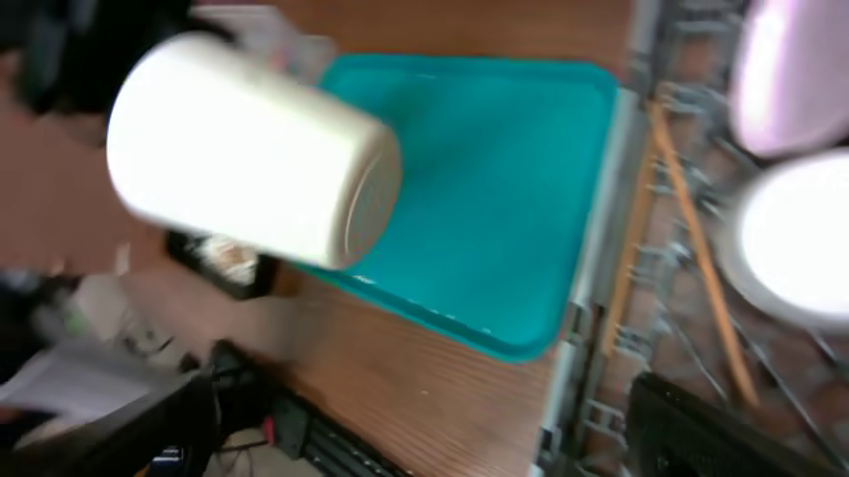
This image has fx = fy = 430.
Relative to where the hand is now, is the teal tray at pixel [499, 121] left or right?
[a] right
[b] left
a
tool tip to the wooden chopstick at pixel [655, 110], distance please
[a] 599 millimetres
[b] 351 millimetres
b
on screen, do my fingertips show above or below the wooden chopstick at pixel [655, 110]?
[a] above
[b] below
b
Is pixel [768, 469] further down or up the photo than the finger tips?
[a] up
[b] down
b
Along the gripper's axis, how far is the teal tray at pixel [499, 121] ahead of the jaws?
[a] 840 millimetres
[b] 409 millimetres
b
